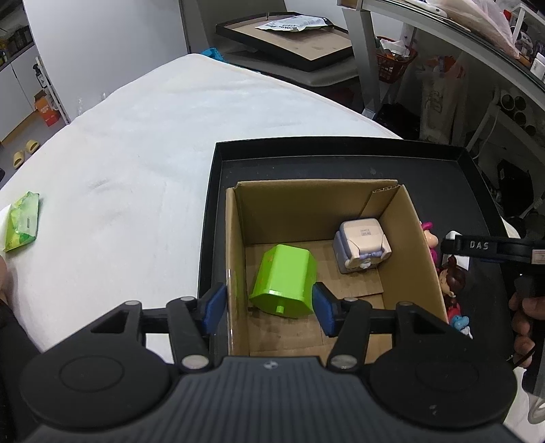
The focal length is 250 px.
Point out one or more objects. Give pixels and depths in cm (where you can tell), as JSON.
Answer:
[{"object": "lime-green hexagonal block", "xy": [284, 279], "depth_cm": 20.5}, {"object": "green packet", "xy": [22, 221]}, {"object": "pale boxy toy", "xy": [361, 247], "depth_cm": 22.6}, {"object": "cardboard box", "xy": [414, 231], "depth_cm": 19.0}, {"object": "white cloth", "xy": [136, 143], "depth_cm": 39.7}, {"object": "black tray", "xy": [306, 156], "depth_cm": 35.9}]

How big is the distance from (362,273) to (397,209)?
0.267ft

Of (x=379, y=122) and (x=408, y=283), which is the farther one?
(x=379, y=122)

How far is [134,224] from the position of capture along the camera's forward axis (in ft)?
1.004

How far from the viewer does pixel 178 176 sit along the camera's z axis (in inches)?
13.69

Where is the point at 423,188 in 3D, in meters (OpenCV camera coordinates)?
(0.230, -0.057, 0.328)

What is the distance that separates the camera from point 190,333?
0.074 metres

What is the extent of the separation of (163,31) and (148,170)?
1.487 meters

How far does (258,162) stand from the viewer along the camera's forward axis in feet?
1.167

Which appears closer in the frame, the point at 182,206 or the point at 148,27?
the point at 182,206

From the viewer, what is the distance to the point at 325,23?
695 millimetres

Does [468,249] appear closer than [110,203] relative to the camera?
Yes

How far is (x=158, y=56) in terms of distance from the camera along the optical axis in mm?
1264

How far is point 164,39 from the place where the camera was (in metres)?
1.199

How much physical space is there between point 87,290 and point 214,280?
0.177m

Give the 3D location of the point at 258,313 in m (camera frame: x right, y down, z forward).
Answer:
(-0.012, 0.086, 0.242)

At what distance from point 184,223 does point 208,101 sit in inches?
11.30

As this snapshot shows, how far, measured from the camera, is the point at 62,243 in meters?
0.294
